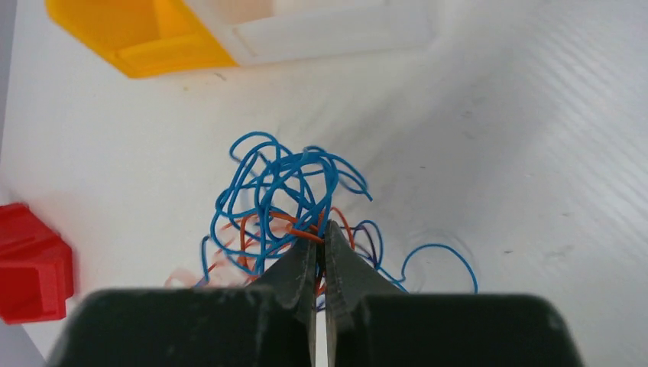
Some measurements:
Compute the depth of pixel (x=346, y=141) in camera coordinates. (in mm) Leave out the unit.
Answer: 229
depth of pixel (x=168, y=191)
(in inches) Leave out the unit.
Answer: 13.4
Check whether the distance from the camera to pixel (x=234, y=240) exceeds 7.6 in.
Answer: Yes
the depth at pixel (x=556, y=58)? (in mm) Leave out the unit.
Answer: 163
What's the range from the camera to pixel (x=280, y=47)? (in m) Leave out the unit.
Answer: 0.214
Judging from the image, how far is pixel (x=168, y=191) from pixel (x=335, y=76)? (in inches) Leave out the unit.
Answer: 8.7
